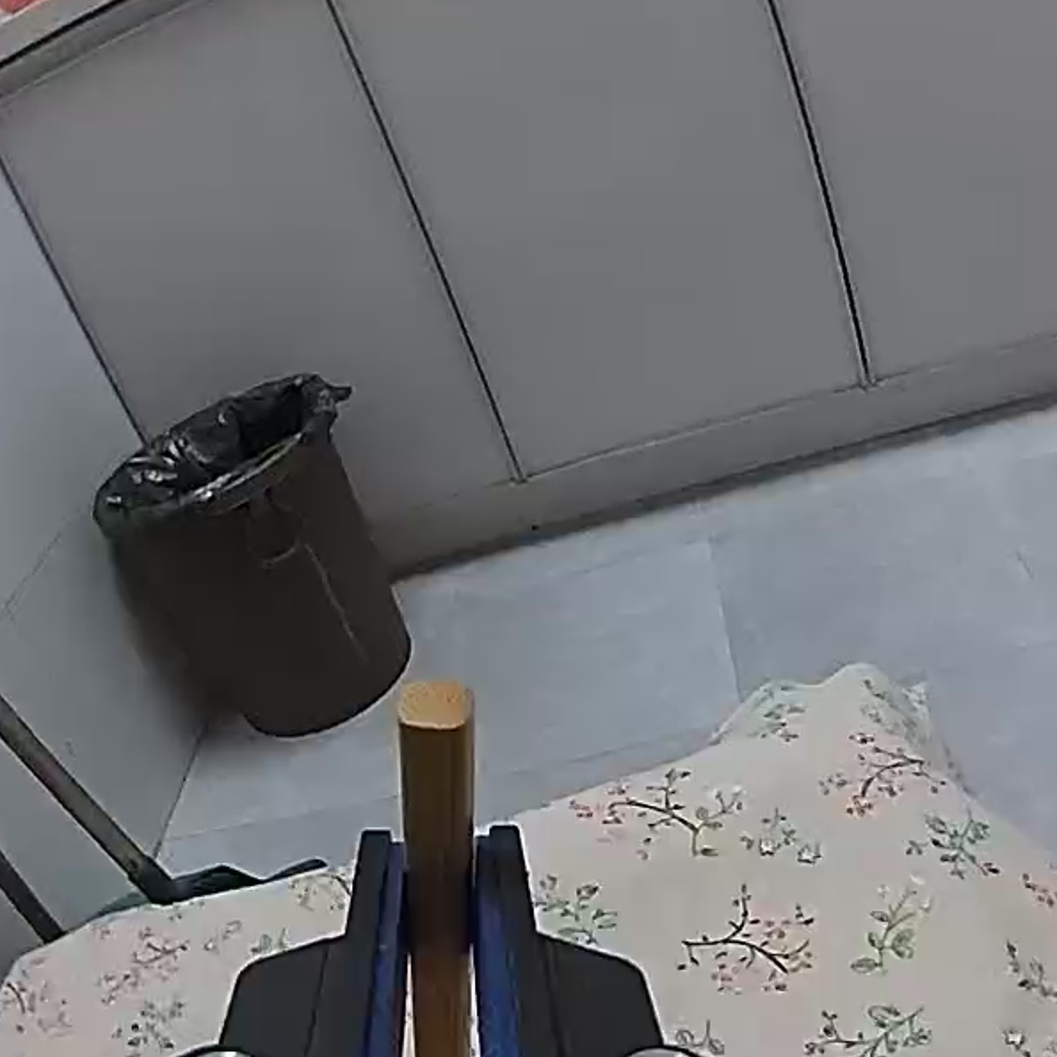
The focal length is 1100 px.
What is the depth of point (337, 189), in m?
1.068
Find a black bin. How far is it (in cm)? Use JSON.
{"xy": [239, 534], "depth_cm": 101.4}
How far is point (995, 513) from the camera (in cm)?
101.8
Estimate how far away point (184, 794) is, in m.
1.147
